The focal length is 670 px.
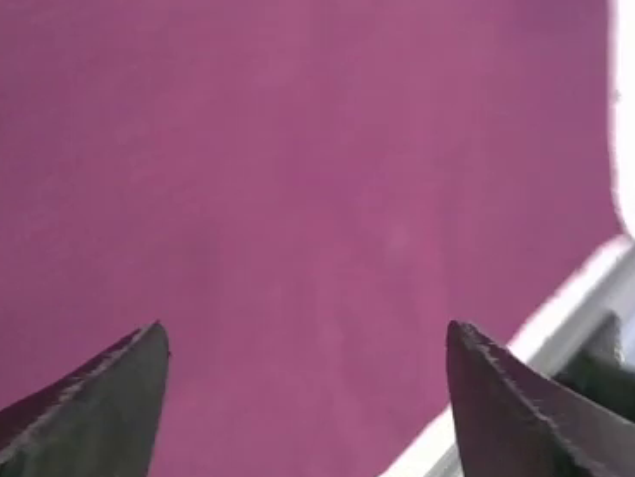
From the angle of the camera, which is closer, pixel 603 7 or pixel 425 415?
pixel 425 415

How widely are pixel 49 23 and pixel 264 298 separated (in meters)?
0.149

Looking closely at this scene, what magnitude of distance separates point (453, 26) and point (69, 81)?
0.244m

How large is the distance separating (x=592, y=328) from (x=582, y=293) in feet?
0.175

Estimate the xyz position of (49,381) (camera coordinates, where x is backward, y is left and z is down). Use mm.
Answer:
(-240, 94, 50)

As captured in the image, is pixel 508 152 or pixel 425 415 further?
pixel 508 152

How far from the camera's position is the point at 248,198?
0.294 m

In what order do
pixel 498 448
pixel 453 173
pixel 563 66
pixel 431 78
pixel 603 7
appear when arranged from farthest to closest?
pixel 603 7 → pixel 563 66 → pixel 453 173 → pixel 431 78 → pixel 498 448

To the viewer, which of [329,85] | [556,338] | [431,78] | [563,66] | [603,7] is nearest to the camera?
[329,85]

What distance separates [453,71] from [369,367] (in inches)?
7.18

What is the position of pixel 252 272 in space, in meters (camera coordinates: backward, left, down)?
(-0.303, 0.029, 0.015)

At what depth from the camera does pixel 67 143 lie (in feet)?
0.755

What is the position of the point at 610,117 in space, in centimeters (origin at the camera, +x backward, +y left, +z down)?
(-60.9, -27.3, -11.2)

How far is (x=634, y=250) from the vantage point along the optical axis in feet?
2.436

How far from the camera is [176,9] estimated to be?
252 millimetres

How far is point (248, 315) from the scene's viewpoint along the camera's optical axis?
12.03 inches

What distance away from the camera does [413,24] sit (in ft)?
1.189

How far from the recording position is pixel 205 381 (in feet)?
0.962

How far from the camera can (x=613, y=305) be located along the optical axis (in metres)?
0.704

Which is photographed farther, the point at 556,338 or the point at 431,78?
the point at 556,338

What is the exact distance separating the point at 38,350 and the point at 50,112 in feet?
0.266

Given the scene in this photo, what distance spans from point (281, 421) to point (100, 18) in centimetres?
20.3

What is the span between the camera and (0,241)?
21.9 centimetres
